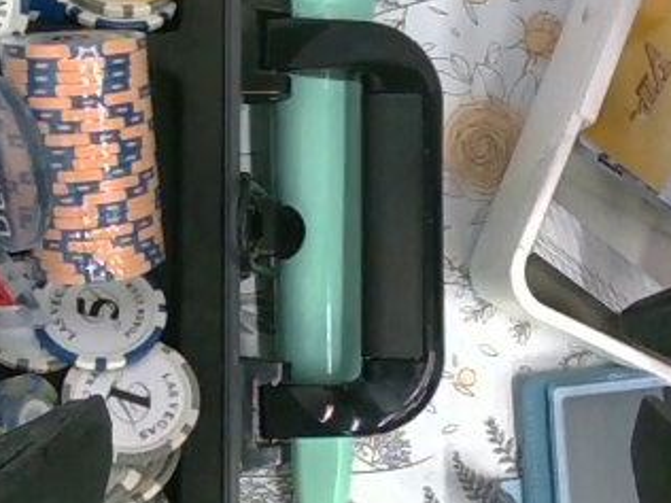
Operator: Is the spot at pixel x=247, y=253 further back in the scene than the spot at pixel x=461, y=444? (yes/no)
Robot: no
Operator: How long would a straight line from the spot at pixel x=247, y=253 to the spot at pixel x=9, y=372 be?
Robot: 7.8 centimetres
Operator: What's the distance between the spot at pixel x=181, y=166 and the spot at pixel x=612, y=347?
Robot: 15.6 centimetres
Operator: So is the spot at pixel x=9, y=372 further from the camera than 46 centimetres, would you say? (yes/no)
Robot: no
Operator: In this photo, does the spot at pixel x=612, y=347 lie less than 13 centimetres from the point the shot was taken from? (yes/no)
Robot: no
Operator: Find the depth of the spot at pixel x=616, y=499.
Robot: 35.8 centimetres
